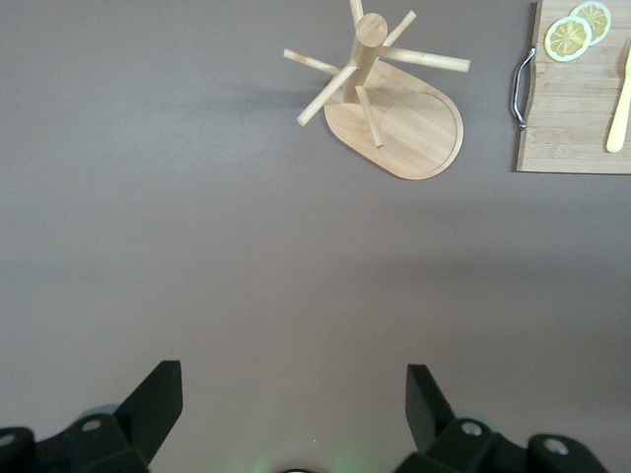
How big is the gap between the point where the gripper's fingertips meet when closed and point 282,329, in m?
0.49

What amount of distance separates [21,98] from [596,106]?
2.825 feet

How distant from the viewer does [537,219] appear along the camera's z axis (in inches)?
23.81

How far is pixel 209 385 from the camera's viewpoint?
0.67 meters

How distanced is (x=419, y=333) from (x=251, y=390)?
30.9 centimetres

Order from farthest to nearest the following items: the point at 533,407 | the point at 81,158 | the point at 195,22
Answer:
1. the point at 533,407
2. the point at 81,158
3. the point at 195,22

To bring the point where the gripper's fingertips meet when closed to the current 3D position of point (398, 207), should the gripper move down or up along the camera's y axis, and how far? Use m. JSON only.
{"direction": "up", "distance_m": 0.115}

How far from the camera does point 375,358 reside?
65.7 cm

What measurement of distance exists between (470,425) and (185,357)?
638 mm

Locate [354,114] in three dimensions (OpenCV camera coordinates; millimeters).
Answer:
(53, -188, 569)

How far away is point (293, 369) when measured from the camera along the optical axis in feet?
2.18

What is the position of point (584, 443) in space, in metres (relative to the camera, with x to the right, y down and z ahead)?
(0.478, 0.366, 0.683)

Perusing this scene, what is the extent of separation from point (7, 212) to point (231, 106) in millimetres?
405

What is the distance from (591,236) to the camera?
1.997 ft

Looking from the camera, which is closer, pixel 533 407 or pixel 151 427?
pixel 151 427

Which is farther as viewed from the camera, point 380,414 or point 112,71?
point 380,414

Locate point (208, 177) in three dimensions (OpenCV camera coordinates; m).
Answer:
(-0.173, -0.099, 0.599)

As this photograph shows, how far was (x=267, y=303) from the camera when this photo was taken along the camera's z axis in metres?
0.64

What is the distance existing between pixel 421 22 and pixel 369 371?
22.03 inches

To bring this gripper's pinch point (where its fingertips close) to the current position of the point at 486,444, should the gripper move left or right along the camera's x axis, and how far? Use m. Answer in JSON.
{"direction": "right", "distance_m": 0.054}

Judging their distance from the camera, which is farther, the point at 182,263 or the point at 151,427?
the point at 182,263

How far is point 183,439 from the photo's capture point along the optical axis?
0.69 m

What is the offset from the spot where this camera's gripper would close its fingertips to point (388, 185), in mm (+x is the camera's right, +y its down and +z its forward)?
(120, -148, 433)

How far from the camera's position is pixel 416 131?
0.57m

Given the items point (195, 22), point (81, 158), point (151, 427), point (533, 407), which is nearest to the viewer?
point (151, 427)

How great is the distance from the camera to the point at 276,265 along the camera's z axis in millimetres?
626

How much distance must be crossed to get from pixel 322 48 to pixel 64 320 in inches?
24.29
